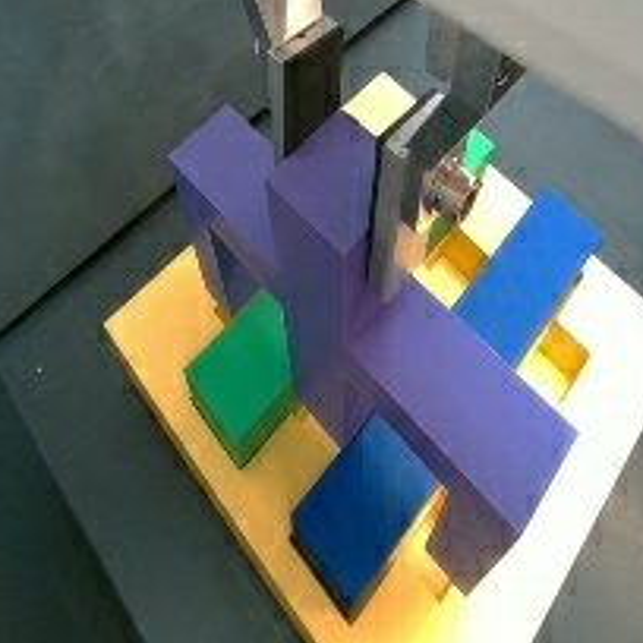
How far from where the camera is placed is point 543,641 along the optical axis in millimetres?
261

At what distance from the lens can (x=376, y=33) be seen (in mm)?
457

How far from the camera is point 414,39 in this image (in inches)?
17.93

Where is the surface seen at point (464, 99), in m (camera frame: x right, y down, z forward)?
(0.030, -0.035, 0.102)

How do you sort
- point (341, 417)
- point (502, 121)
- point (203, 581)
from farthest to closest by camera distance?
point (502, 121) > point (203, 581) > point (341, 417)

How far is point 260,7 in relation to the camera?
12.1 cm

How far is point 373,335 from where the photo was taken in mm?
155

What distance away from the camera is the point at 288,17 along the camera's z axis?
0.128 meters

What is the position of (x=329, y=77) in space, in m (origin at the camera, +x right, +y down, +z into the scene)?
(0.002, -0.053, 0.141)

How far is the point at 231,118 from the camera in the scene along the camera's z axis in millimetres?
198

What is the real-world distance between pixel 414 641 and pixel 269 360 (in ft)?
0.363

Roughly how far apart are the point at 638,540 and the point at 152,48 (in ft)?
1.278

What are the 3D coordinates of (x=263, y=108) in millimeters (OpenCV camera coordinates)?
(-49, -133, 409)

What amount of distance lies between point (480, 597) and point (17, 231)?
314mm

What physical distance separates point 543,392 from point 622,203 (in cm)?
17.9

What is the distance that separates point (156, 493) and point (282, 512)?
94 millimetres

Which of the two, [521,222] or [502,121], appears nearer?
[521,222]

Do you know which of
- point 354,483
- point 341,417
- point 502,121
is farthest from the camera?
point 502,121

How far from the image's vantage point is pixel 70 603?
0.226m

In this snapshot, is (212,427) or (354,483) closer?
(354,483)

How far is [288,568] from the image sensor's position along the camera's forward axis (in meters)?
0.220

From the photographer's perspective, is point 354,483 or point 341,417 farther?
point 354,483

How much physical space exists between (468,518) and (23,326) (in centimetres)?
30.1
